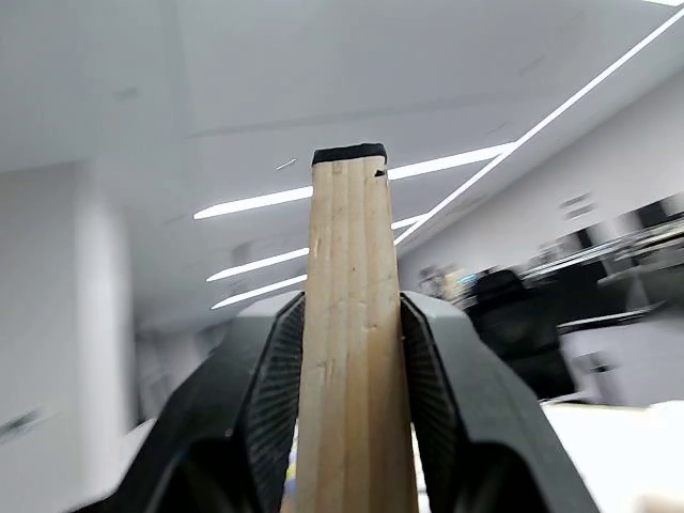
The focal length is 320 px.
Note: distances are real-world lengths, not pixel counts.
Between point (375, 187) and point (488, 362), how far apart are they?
75 mm

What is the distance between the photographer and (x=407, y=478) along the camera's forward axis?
2.92 inches

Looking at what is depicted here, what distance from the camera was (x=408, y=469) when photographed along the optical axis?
0.246 ft

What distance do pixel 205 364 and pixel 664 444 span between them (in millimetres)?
819

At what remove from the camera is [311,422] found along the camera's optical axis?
80 millimetres

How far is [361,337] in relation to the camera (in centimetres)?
8.9

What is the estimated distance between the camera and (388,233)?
0.350 ft

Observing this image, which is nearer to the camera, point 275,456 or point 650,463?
point 275,456

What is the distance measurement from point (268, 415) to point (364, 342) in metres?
0.033

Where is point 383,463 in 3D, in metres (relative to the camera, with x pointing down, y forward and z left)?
(0.042, 0.075, -0.008)

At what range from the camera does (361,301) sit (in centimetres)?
9.4

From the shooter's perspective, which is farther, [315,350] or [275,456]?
[315,350]

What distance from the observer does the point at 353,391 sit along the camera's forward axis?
8.2 centimetres

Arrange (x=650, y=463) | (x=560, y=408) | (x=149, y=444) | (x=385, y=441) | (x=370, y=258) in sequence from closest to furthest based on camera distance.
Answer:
(x=149, y=444) → (x=385, y=441) → (x=370, y=258) → (x=650, y=463) → (x=560, y=408)

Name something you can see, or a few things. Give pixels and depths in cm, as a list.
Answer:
- crossbar (351, 257): 10.2 cm

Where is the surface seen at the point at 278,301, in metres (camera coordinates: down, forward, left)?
(0.006, 0.086, 0.019)

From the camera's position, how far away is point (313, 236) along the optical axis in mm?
108
